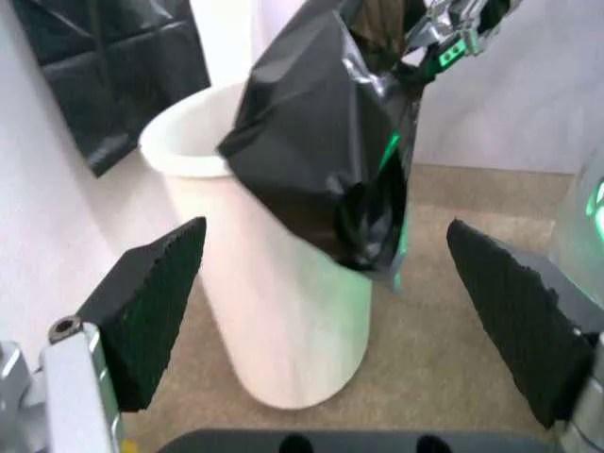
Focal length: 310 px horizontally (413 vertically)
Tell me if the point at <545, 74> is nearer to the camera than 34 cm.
no

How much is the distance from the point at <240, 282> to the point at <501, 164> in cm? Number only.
67.7

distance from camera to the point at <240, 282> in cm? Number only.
29.5

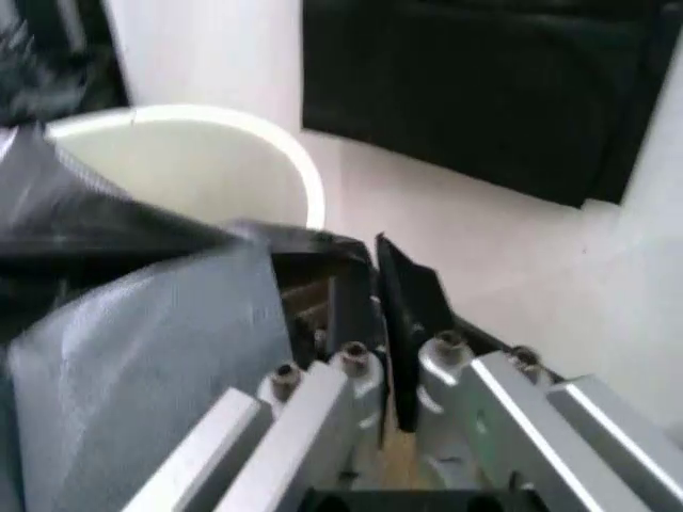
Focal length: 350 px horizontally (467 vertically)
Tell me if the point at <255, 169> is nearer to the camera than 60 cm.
yes

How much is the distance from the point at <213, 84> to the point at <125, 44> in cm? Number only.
29.8

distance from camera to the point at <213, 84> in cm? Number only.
60.3

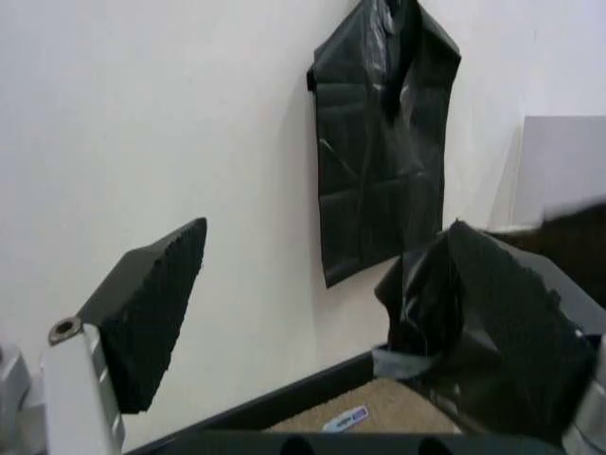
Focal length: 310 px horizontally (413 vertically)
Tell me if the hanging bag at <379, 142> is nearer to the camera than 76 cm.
yes

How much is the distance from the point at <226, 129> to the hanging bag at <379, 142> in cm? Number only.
25.3

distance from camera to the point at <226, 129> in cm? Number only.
44.7

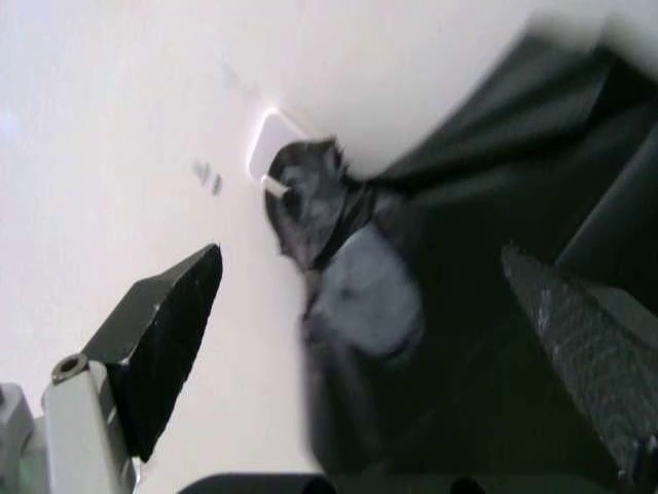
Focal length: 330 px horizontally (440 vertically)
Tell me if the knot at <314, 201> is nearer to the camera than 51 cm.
yes

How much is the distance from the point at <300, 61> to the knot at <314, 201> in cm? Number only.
8.2

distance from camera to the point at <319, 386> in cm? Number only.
27.5

